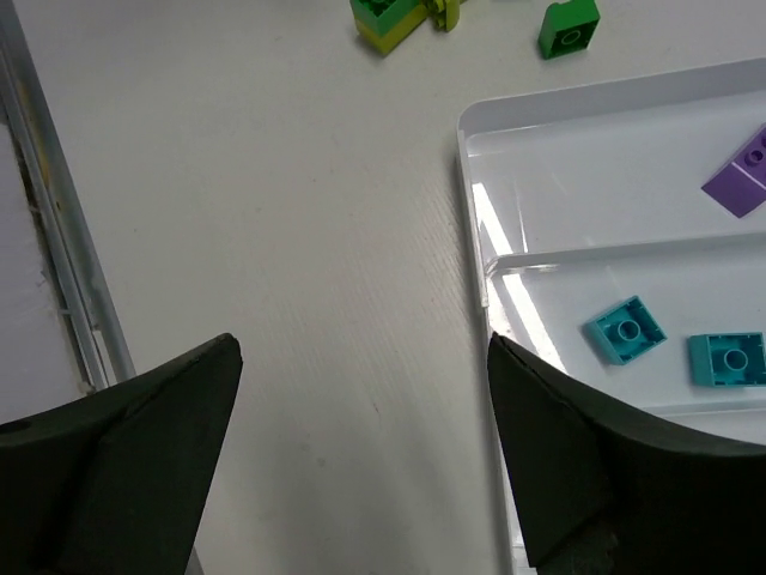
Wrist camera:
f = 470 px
If the robot moves its gripper to the right, does the gripper move away from the tray located at (591, 215)? Return JSON.
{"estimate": false}
If the gripper kept going straight, would its path pass within 4.9 centimeters of the yellow-green lego located at (387, 42)? Return JSON.
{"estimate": true}
To get the tray located at (591, 215) over to the purple lego located at (737, 186), would it have to go right or left in the image? Return JSON.
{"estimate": "right"}
Using the wrist camera's axes, express the position of the purple lego located at (737, 186) relative to the green lego located at (570, 23) as left/right, up/down and forward/back distances. Measure in cm. Count right and down and forward as positive. Return JSON.
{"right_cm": 10.2, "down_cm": 11.4, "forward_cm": -1.5}
For the yellow-green lego located at (387, 42) to reach the tray located at (591, 215), which vertical direction in the image does it need to move? Return JSON.
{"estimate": "down"}
